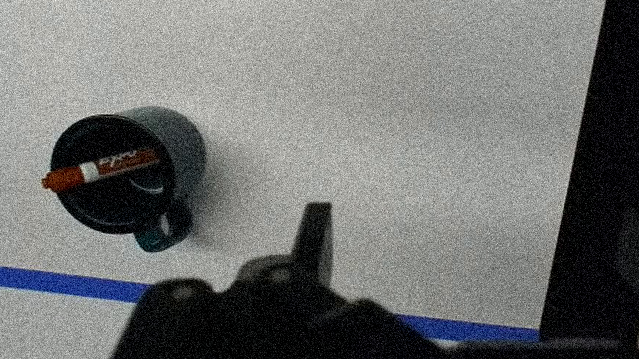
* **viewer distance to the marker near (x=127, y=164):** 49 cm.
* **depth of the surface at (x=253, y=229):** 56 cm.
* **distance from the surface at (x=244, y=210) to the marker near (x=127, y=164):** 12 cm.
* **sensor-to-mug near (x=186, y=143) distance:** 50 cm.
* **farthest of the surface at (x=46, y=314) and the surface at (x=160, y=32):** The surface at (x=46, y=314).
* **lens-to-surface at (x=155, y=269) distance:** 59 cm.
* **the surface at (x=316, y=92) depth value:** 52 cm.
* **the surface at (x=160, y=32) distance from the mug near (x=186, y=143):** 11 cm.
